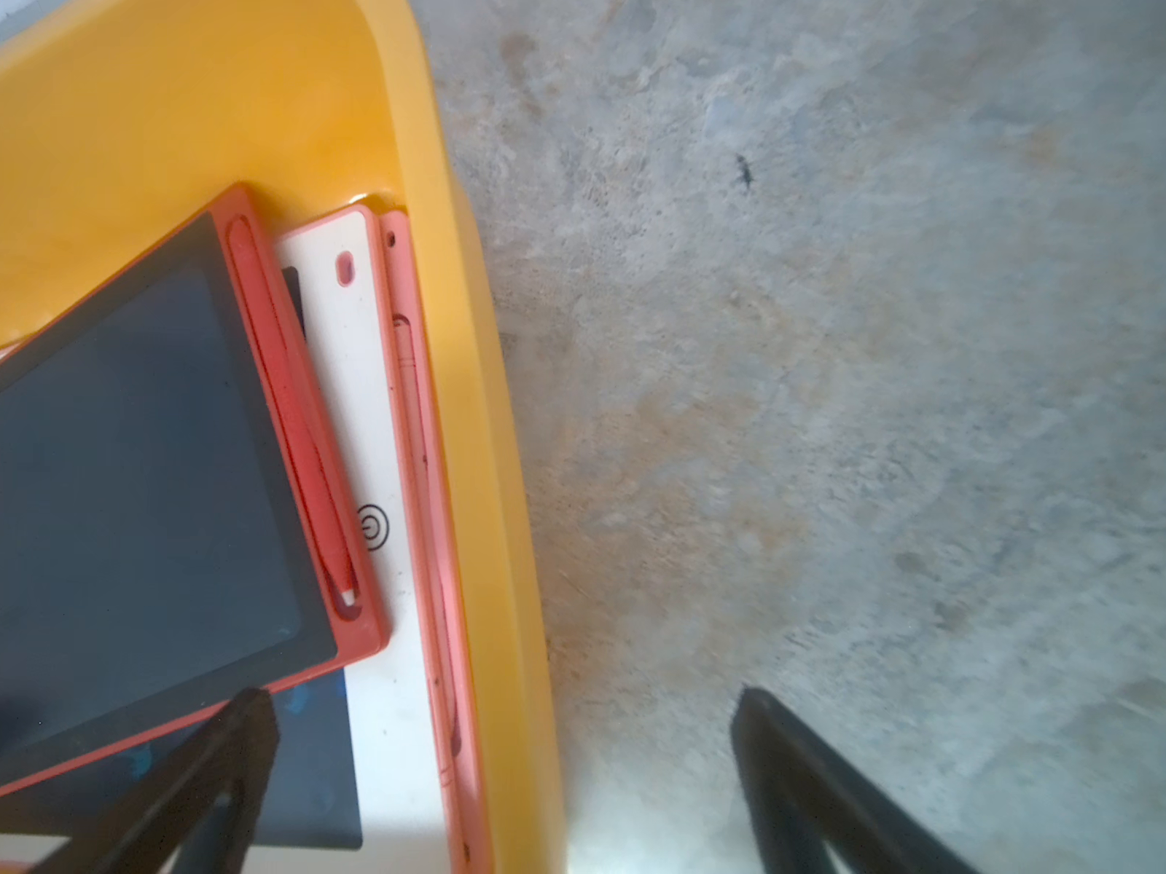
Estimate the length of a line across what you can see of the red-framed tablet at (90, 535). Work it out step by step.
Physical span ≈ 13.7 cm
Opposite edges: (20, 346), (164, 732)
Span in the image = √((164 - 20)² + (732 - 346)²) = 412 px
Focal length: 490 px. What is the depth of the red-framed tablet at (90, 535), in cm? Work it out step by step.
Distance from the camera = focal length · physical span / span in the image = 490 · 13.7 / 412 = 16.3 cm
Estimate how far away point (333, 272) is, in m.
0.15
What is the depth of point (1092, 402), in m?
0.10
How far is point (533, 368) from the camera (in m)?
0.14
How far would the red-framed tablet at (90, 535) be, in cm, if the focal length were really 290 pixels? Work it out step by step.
Distance from the camera = focal length · physical span / span in the image = 290 · 13.7 / 412 = 9.6 cm
